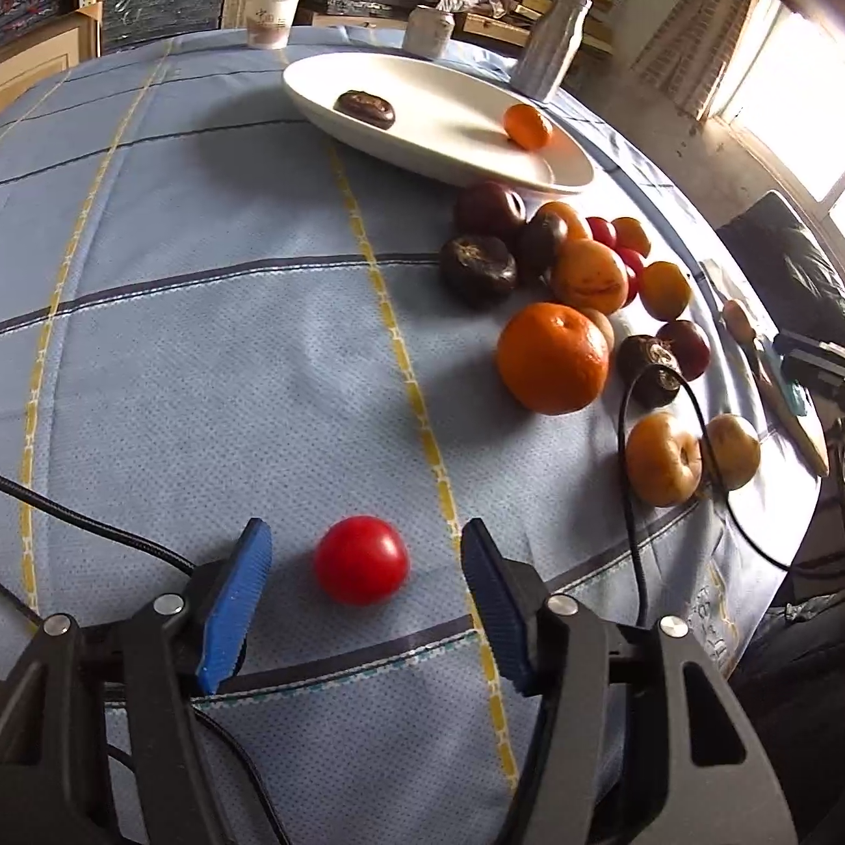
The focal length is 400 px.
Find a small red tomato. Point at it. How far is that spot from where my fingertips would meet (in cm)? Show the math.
Where the fingertips would meet: at (365, 533), depth ≈ 13.1 cm
Small red tomato: at (361, 560), depth ≈ 10.8 cm
Forward = object depth - fingertip depth = 10.8 - 13.1 = -2.3 cm
Right of the fingertips ≈ -0.1 cm
Down from the fingertips ≈ 0.2 cm
Total distance = √(forward² + right² + down²) = √((-2.3)² + (-0.1)² + 0.2²) = 2.3 cm
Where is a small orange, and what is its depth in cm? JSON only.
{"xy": [528, 127], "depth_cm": 24.5}
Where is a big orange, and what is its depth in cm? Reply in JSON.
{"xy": [554, 357], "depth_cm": 13.4}
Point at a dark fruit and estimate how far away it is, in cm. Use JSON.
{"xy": [365, 107], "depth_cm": 20.4}
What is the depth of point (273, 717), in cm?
10.1
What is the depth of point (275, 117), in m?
0.234
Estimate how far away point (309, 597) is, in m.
0.120
